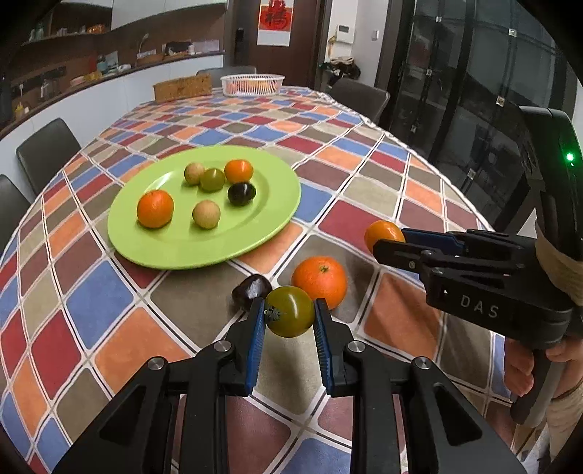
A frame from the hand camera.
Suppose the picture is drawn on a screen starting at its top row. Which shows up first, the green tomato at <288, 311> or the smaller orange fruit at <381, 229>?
the smaller orange fruit
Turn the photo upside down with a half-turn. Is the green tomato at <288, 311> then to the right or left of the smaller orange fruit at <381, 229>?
right
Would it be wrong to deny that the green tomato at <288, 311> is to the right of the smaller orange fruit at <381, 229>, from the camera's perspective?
no
